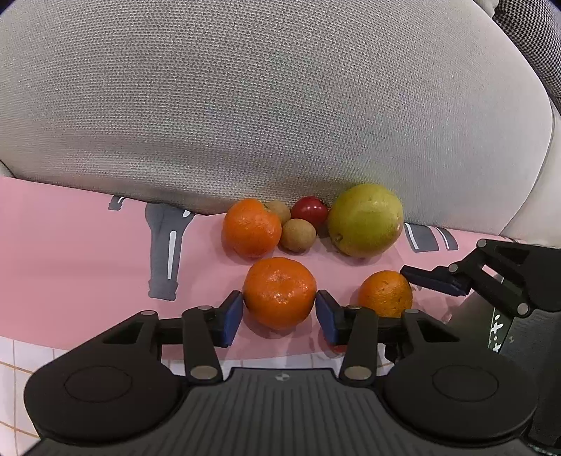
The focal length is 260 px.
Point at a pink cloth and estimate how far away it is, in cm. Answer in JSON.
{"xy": [69, 266], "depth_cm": 13.3}
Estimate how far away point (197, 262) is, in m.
0.168
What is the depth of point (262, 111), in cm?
17.1
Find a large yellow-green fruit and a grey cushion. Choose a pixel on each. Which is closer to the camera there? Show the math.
Large yellow-green fruit: pixel (364, 219), depth ≈ 19.8 cm
Grey cushion: pixel (280, 106), depth ≈ 17.1 cm
Comparison: 17.1 < 19.8
Answer: grey cushion
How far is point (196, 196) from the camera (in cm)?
20.6
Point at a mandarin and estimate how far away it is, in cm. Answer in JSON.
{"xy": [279, 293], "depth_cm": 13.4}
